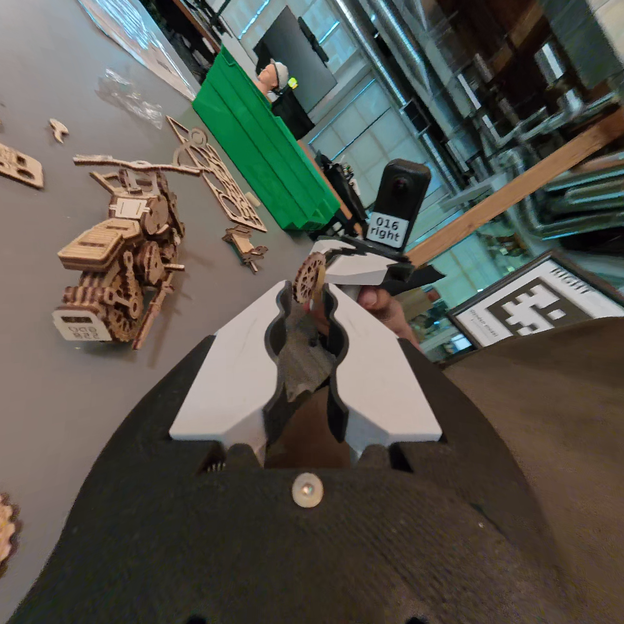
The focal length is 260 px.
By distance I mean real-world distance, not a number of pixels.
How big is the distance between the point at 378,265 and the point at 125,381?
167 mm

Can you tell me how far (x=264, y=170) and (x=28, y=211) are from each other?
0.39 m

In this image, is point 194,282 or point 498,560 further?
point 194,282

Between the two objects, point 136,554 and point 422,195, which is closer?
point 136,554

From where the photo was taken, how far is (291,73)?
4.89m

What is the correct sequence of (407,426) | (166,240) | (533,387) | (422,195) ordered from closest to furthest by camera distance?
(407,426), (166,240), (533,387), (422,195)

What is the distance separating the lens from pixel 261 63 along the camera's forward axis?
136.71 inches

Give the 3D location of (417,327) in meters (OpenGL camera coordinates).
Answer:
(1.776, -0.255, -4.422)

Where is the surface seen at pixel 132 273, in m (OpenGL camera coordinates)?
(-0.084, 0.018, -0.123)

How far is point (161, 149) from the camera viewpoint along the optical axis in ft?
0.93

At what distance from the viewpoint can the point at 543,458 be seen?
0.15m

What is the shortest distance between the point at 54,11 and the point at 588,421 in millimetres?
570

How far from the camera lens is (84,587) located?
0.129ft

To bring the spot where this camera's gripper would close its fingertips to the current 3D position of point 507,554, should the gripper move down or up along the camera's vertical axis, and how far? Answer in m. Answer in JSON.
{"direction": "down", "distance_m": 0.054}

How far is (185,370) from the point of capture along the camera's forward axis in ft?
0.27

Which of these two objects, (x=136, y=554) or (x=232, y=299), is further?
(x=232, y=299)

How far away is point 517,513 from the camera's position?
5.1 cm

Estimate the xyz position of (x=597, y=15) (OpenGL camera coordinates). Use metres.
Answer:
(1.743, 1.809, -1.597)

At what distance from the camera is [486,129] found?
11.793 feet

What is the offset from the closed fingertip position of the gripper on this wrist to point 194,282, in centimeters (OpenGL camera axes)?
(-9.2, 0.9, -5.2)

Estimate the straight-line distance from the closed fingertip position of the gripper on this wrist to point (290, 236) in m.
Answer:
0.37

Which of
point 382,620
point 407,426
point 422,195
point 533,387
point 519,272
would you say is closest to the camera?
point 382,620

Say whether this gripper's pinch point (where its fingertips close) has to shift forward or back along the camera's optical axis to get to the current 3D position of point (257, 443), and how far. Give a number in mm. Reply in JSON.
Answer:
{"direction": "back", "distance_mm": 83}

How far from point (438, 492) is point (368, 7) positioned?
6.59m

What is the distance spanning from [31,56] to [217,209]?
0.549 feet

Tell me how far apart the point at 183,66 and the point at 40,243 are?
26.60 inches

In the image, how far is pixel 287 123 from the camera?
2908 millimetres
